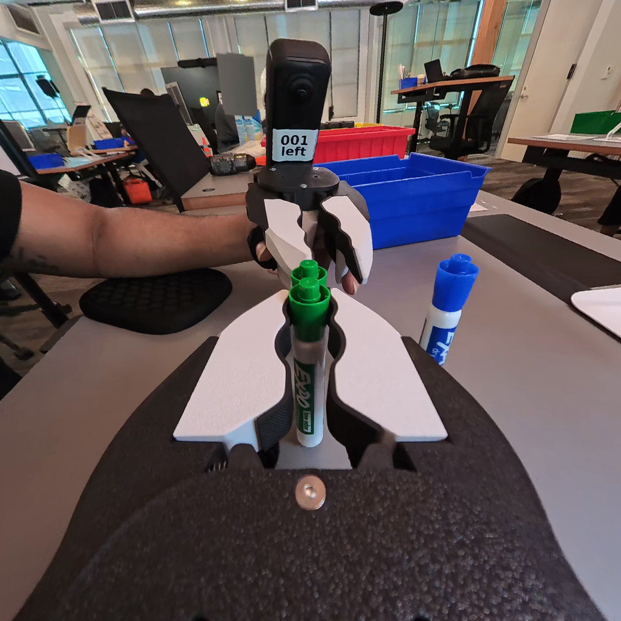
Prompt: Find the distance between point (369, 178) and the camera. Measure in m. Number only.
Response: 0.537

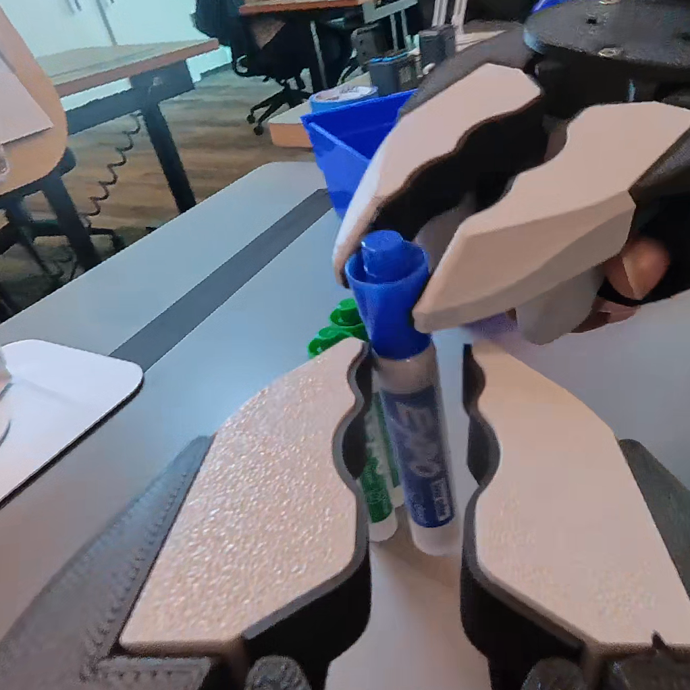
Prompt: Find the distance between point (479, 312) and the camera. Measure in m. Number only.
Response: 0.119

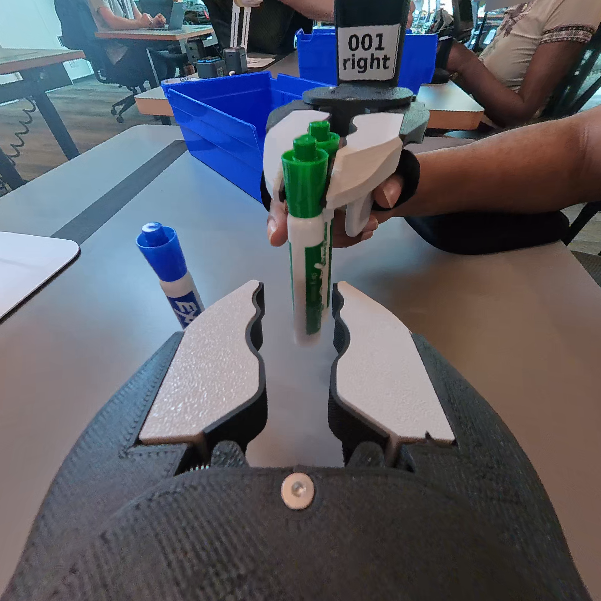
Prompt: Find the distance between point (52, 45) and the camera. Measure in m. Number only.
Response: 4.088

